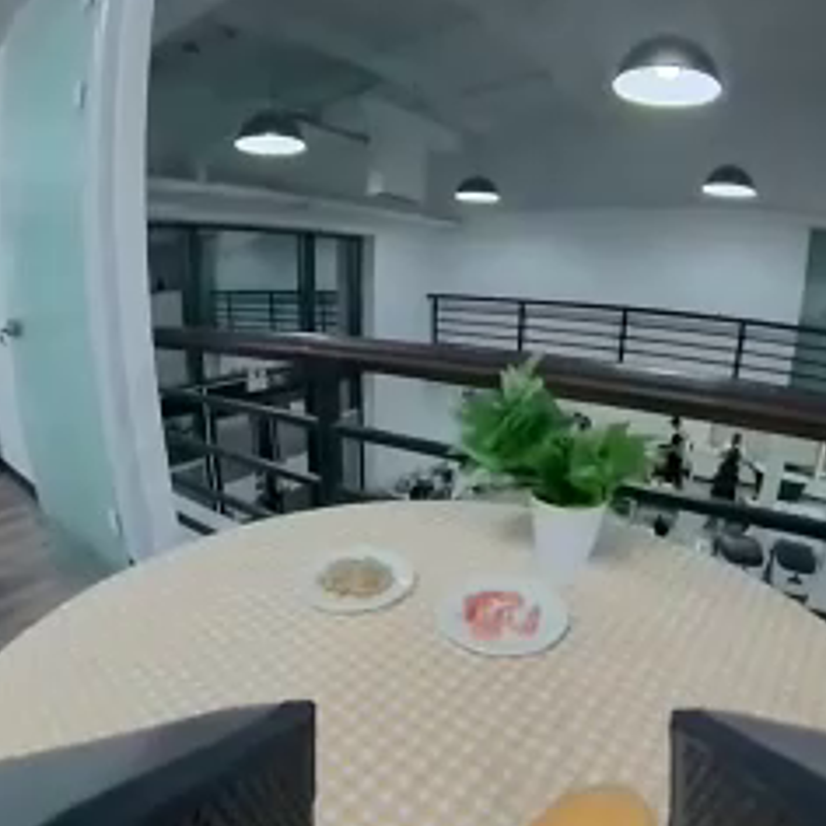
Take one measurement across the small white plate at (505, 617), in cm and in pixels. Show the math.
Physical size ≈ 15.2 cm
Opposite edges: (439, 617), (568, 617)
Size in the image = 568 - 439 = 129 px
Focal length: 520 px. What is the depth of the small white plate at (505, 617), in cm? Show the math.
Distance = focal length * physical size / size in the image = 520 * 15.2 / 129 = 61.3 cm
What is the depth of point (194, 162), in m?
3.984
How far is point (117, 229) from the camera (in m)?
1.333
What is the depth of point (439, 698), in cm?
47.4
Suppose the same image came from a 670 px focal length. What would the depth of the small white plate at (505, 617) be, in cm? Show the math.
Distance = focal length * physical size / size in the image = 670 * 15.2 / 129 = 78.9 cm
